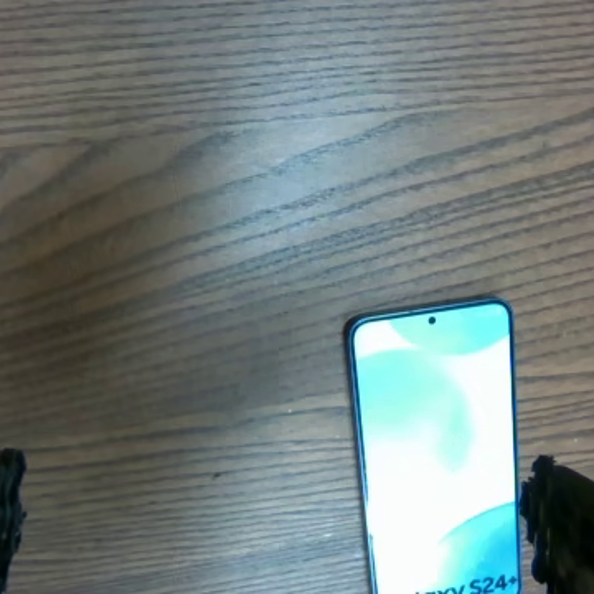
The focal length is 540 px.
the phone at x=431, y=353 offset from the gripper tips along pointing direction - 13.2 cm
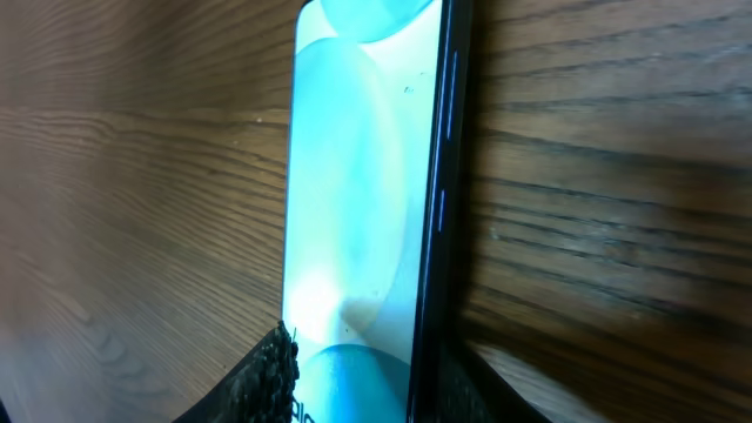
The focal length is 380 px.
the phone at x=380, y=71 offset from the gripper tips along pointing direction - 3.0 cm
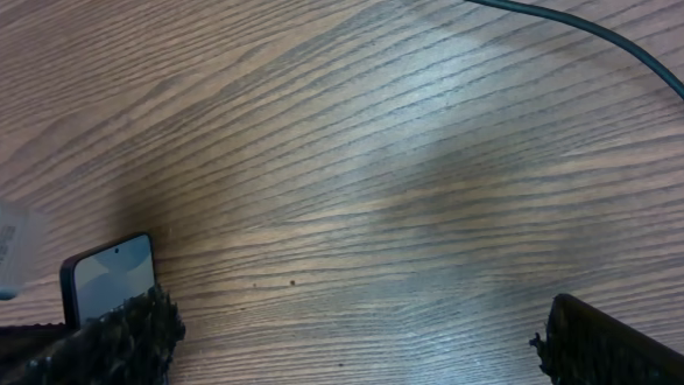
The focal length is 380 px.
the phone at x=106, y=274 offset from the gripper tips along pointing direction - 10.9 cm
